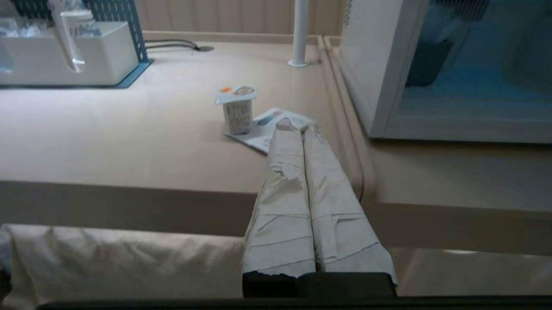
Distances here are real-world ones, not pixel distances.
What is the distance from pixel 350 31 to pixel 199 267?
591 mm

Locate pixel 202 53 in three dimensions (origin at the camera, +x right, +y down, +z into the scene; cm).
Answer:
(-21.0, -29.4, 80.0)

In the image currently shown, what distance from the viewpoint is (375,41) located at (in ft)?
1.293

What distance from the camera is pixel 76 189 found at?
35.3 centimetres

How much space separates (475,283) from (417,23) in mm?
586

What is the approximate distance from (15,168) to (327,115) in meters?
0.465

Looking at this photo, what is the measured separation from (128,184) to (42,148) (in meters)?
0.173

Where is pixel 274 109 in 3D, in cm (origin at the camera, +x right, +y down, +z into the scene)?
(-0.4, -8.6, 51.2)

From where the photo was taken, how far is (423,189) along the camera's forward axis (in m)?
0.355

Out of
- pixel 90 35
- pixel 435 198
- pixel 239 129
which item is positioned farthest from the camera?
pixel 90 35

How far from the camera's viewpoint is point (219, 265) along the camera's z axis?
0.623 metres

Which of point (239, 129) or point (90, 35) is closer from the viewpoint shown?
point (239, 129)

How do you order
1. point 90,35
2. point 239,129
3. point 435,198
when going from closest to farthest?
point 435,198 → point 239,129 → point 90,35

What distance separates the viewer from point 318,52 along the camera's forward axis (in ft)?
2.580

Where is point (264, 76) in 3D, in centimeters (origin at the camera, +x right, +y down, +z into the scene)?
(-2.7, -18.4, 65.2)

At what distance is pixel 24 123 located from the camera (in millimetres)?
466

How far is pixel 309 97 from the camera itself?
561 mm

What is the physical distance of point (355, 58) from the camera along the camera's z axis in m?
0.506

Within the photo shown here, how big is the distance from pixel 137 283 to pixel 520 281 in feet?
2.793

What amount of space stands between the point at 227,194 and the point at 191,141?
0.133 m

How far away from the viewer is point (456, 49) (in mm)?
542

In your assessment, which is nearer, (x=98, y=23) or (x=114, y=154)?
(x=114, y=154)
